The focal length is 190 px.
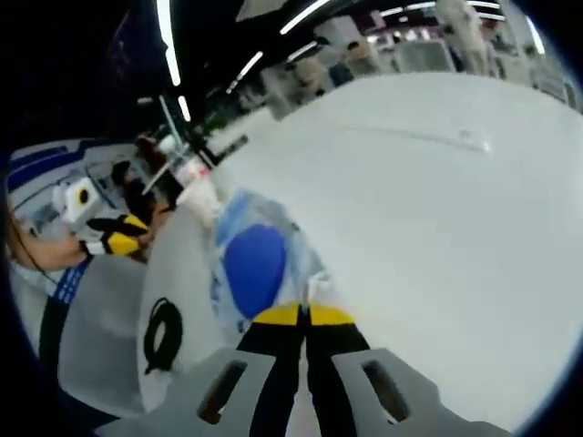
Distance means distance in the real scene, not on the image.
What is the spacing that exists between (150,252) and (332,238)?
0.552 metres

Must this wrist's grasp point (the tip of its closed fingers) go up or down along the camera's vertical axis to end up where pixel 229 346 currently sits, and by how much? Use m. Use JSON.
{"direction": "down", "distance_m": 0.061}

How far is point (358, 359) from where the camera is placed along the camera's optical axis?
5.4 cm

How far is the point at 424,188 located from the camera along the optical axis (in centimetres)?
16.3

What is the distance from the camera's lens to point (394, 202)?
171 millimetres

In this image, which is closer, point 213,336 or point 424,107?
point 213,336

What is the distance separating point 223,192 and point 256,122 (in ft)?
5.827

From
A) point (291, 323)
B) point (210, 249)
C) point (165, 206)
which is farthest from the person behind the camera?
point (165, 206)

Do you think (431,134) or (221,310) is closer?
(221,310)

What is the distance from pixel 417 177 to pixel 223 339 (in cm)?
25.6

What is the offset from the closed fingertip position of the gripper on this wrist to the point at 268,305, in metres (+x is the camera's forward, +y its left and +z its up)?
(0.011, 0.037, -0.012)

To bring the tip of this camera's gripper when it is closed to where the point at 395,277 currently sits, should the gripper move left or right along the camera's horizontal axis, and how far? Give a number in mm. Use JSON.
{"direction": "right", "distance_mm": 56}

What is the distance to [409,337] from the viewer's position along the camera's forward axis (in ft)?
0.293

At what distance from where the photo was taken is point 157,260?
1.204 ft

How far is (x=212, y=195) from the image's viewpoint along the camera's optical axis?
0.836ft

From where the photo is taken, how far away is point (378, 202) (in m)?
0.181

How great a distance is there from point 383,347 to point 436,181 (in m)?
0.160

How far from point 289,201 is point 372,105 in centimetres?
35.8

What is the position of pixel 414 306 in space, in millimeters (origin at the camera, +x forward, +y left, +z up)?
(101, -74, -57)

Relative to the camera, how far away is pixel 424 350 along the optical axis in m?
0.078

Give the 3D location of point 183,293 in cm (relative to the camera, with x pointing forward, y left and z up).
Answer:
(22.6, 17.0, -10.8)

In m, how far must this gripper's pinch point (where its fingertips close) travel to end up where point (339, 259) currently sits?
0.042

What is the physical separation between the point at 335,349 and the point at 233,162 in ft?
2.042

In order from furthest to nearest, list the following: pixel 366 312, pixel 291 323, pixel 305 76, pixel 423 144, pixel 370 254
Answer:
1. pixel 305 76
2. pixel 423 144
3. pixel 370 254
4. pixel 366 312
5. pixel 291 323

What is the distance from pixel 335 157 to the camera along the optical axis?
287 mm

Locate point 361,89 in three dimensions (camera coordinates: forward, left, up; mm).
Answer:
(591, -226, 490)

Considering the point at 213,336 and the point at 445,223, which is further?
the point at 213,336
